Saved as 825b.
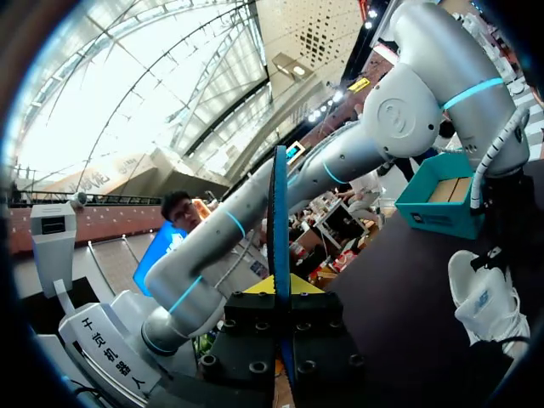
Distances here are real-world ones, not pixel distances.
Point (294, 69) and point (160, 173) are 19.4 ft apart.
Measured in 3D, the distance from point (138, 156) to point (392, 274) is 17.9 ft.
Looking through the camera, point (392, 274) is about 1.7 ft away.
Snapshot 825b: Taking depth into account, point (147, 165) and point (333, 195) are 15.8 ft apart.
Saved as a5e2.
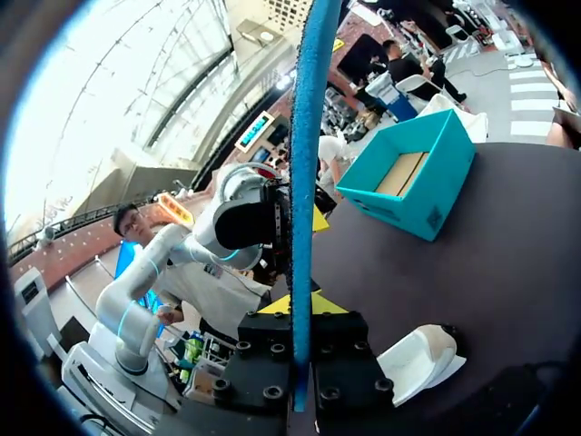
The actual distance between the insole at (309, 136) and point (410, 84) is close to 7.2 ft.
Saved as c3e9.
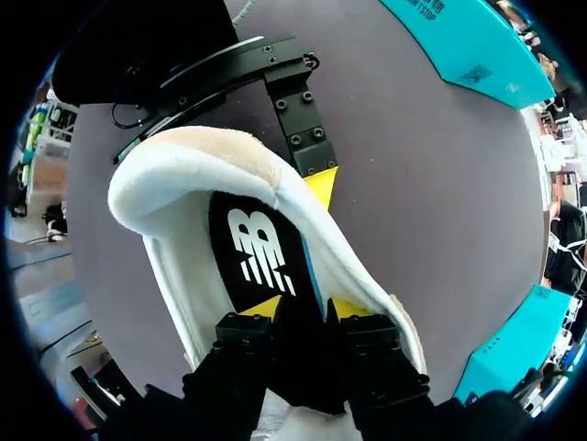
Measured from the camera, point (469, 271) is 0.5 ft away.
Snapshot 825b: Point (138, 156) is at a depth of 11.4 ft.
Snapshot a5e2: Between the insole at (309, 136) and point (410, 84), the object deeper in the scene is point (410, 84).
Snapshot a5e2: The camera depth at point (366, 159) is 2.1 ft.
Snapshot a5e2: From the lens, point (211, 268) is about 3.0 ft away.
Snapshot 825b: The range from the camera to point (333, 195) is 9.4 ft.
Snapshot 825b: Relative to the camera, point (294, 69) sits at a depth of 17.0 ft.
